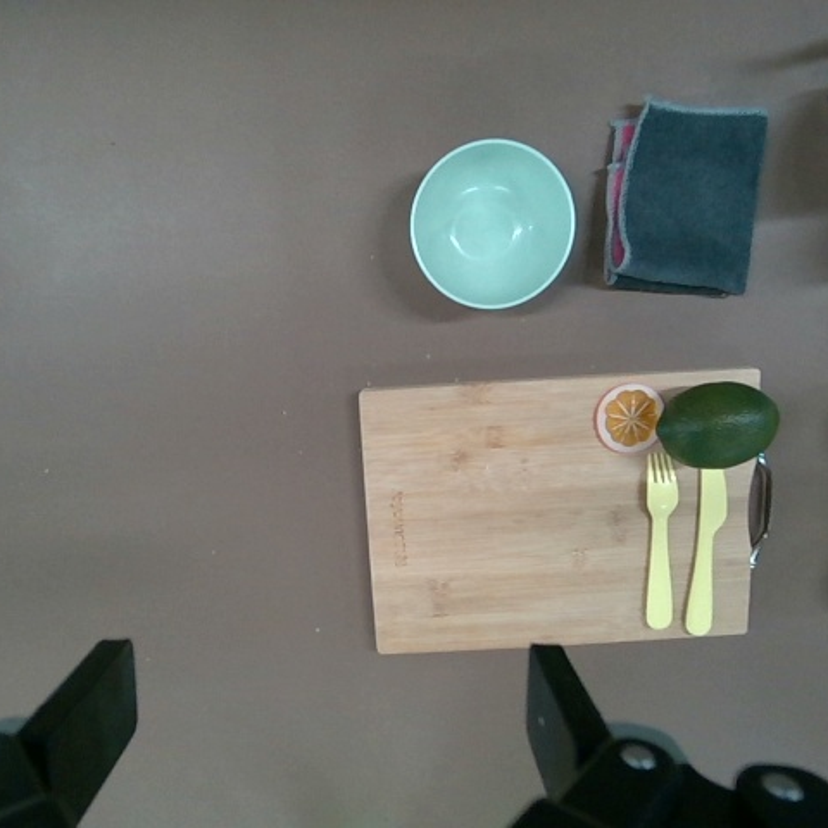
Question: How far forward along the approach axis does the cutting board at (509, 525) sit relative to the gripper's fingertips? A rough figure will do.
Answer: 16 in

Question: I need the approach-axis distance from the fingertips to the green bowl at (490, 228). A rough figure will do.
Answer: 15 in

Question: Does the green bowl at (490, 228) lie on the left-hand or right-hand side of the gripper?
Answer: Right

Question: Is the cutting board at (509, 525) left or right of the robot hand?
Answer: Right

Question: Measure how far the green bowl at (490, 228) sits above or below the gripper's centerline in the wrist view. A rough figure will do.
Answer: Up: 6 in

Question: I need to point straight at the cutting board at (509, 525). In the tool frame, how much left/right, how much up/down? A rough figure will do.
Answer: Right: 5 in and down: 3 in

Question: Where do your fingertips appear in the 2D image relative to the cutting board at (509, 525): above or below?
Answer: Below

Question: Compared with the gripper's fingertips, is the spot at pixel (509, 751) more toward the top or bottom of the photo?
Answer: Bottom

